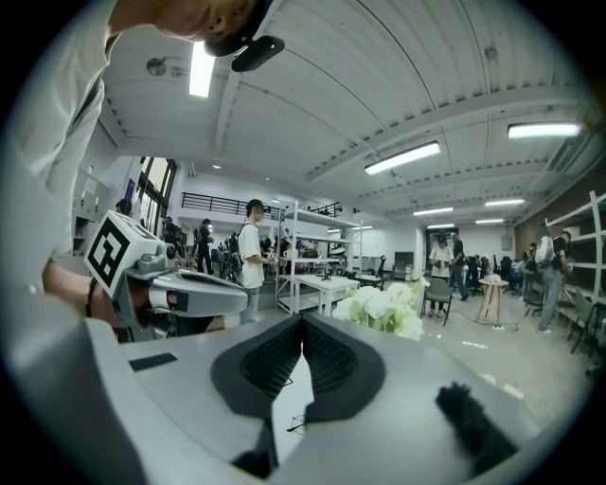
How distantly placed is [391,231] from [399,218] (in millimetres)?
579

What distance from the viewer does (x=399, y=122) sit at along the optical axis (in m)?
1.389

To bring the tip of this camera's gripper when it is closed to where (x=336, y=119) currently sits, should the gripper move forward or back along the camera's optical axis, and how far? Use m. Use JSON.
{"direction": "forward", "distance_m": 1.436}

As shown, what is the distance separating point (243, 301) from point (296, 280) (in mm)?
2189

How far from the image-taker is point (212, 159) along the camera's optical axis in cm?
192.9

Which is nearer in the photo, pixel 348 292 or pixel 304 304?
pixel 348 292

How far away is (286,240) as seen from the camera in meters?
2.598

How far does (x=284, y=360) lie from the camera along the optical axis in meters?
0.078

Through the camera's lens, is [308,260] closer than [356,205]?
Yes

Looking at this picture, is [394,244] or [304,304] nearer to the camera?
[304,304]

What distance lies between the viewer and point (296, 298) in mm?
2251

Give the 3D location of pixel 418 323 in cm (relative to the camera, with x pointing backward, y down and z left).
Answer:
(-17.5, 13.0, -18.1)

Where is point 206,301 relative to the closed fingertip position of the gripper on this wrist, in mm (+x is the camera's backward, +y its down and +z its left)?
(-8, 4, 88)

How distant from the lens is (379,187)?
10.964 ft

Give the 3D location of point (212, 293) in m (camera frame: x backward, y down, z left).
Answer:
(-0.118, 0.049, 0.090)

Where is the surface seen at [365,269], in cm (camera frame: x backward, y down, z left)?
(-518.4, 102.8, -229.5)

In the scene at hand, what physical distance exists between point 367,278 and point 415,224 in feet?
11.463

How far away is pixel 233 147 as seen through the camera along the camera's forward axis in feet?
6.598

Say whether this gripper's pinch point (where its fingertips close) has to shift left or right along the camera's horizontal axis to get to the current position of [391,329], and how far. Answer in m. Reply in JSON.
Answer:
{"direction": "right", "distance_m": 0.144}

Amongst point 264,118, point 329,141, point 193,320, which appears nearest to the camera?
point 193,320

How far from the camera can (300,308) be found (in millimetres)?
2536

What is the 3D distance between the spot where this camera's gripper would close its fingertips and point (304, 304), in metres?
2.856

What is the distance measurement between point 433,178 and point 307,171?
295.5 centimetres

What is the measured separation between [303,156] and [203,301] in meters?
2.833

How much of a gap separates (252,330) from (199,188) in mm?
6798

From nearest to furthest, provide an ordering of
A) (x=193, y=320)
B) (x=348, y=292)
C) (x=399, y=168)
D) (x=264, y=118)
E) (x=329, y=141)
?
(x=193, y=320)
(x=348, y=292)
(x=264, y=118)
(x=329, y=141)
(x=399, y=168)

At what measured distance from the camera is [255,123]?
5.186 feet
